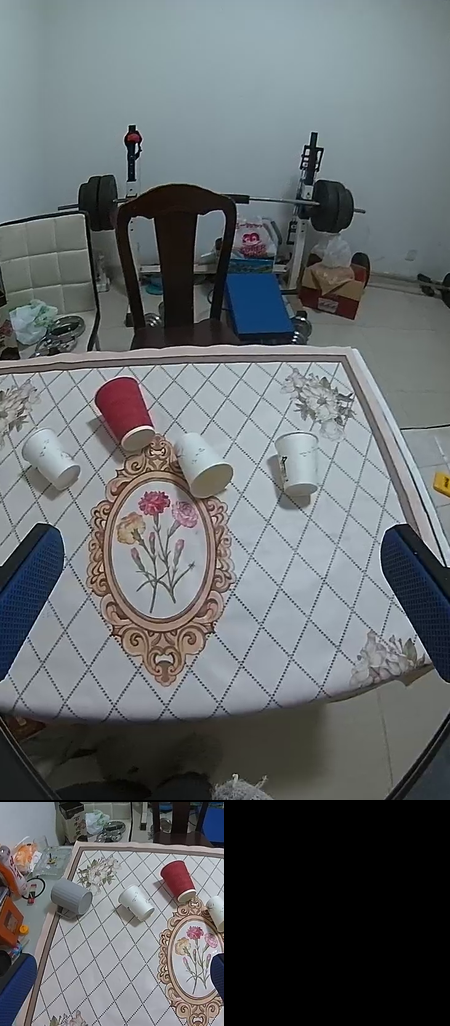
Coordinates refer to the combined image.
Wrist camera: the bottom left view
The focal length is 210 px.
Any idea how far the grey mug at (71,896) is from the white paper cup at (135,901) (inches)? around 7.2 inches
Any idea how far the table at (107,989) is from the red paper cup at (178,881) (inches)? around 14.3 inches
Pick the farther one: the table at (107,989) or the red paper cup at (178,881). the red paper cup
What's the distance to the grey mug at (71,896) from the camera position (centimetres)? around 58.9 centimetres
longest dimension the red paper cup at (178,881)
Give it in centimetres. around 13.2 centimetres
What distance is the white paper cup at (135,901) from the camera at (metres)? around 0.585 metres
